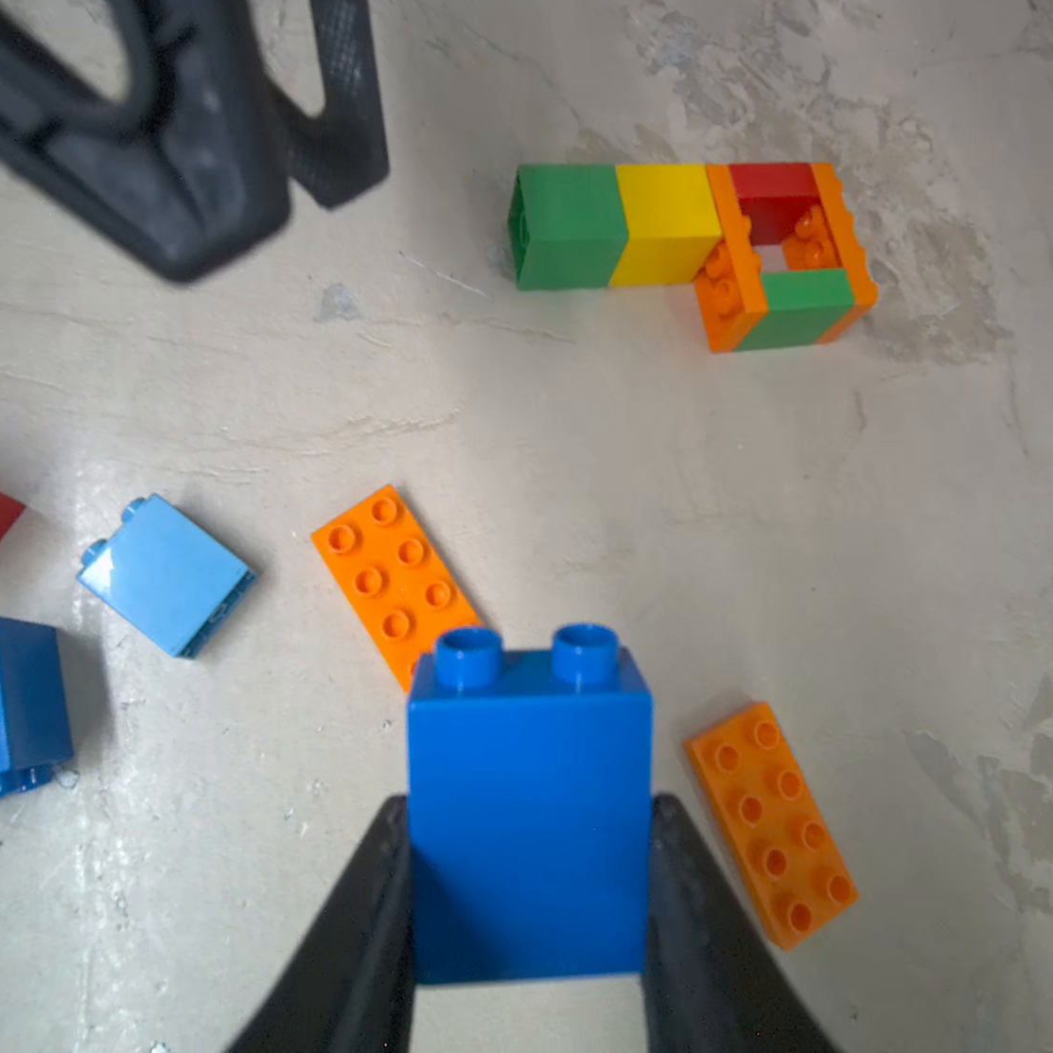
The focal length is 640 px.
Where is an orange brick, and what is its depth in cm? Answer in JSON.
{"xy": [789, 861], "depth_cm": 20.8}
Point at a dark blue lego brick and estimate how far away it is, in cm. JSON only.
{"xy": [531, 728], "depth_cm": 8.8}
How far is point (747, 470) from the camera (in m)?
0.26
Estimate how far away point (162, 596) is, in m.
0.20
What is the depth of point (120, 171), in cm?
6.4
